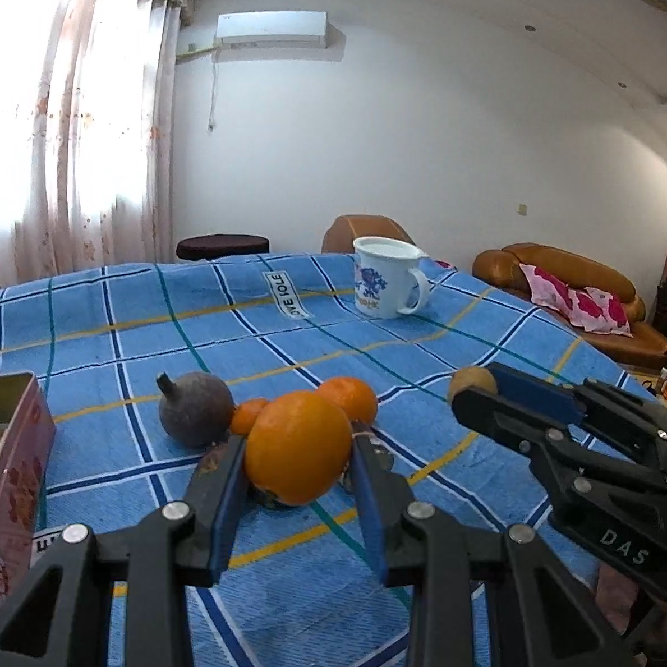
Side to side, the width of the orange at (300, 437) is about 0.033 meters.
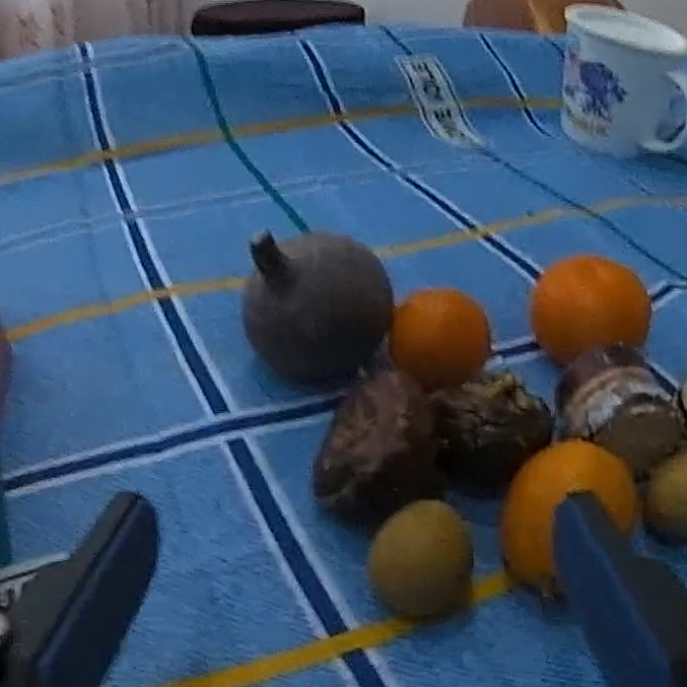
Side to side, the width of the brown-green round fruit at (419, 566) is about 0.025 meters.
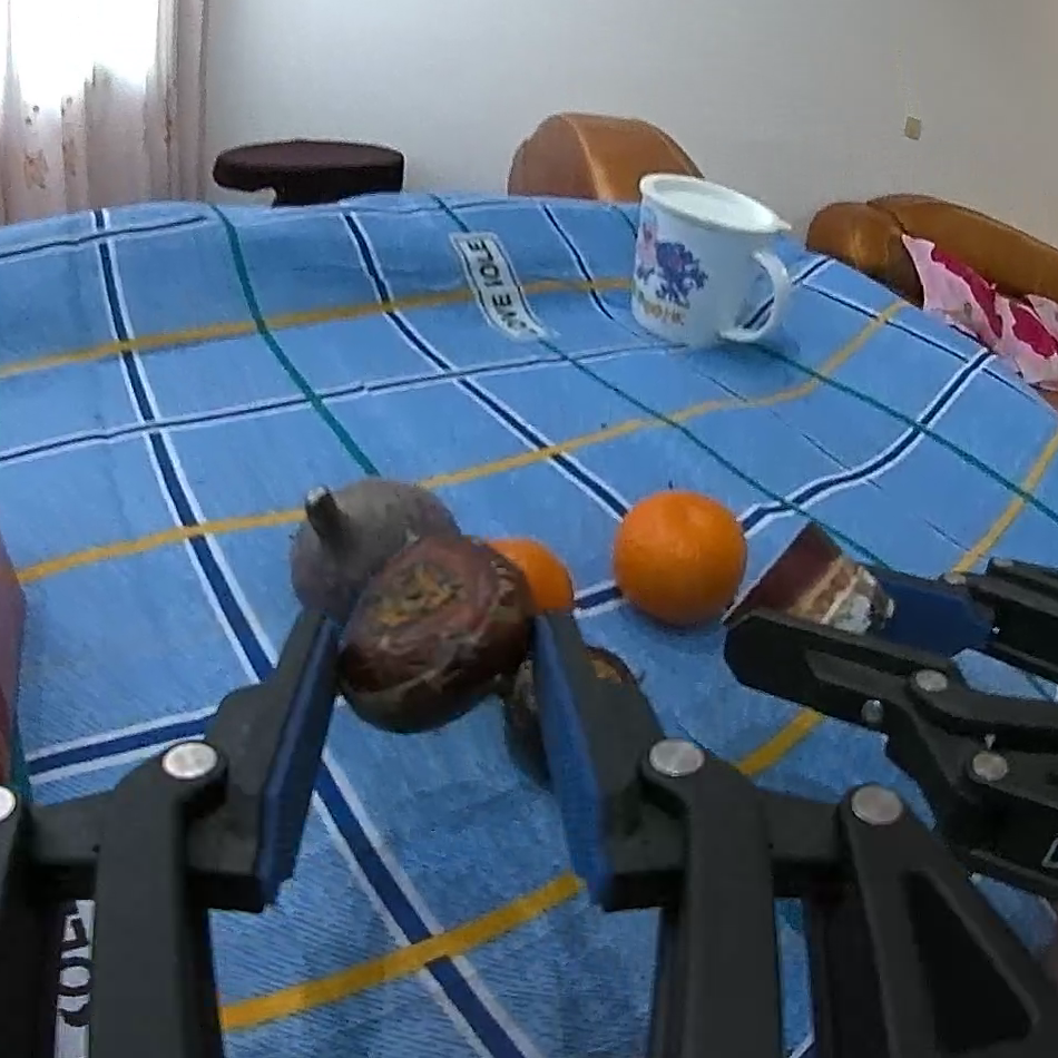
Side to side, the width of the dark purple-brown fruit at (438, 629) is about 0.038 meters.
